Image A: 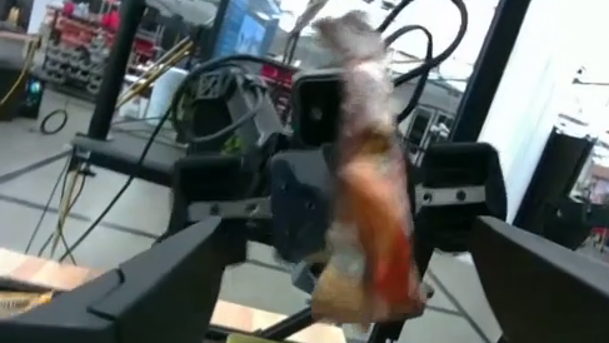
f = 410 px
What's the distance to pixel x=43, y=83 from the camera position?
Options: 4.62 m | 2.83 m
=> 4.62 m
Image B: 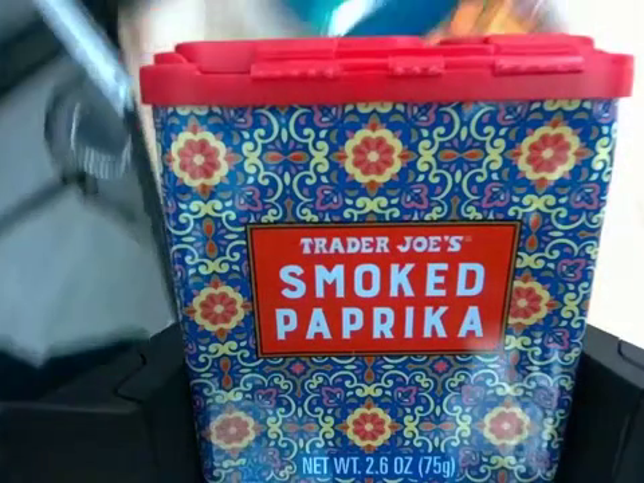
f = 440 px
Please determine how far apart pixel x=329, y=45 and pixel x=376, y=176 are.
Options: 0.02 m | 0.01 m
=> 0.02 m
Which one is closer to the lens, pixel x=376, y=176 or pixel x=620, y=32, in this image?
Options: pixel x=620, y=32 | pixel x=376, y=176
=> pixel x=376, y=176
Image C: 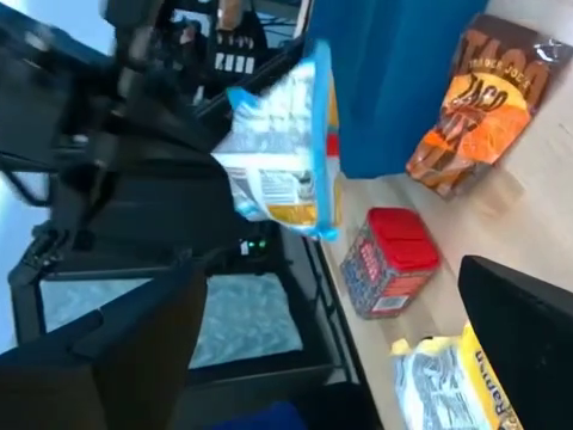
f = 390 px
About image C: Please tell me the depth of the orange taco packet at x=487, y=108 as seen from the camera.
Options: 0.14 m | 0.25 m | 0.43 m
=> 0.25 m
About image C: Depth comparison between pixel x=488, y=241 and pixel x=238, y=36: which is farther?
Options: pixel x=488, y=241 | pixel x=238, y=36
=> pixel x=238, y=36
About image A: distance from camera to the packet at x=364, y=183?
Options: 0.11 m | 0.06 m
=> 0.11 m
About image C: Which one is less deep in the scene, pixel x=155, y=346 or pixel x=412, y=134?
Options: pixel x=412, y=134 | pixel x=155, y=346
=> pixel x=155, y=346
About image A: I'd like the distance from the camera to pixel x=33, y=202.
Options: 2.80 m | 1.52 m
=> 2.80 m
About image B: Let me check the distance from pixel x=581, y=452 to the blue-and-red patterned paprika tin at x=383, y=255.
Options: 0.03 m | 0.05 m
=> 0.05 m
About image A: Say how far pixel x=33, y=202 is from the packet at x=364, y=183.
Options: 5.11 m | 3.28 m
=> 3.28 m
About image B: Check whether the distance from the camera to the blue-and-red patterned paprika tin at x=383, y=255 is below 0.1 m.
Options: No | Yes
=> Yes
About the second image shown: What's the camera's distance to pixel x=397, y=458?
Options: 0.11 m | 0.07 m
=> 0.07 m
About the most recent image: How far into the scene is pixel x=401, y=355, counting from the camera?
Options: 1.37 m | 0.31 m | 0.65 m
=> 0.31 m
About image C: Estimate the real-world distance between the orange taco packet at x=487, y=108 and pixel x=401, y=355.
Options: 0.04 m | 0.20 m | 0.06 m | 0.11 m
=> 0.20 m
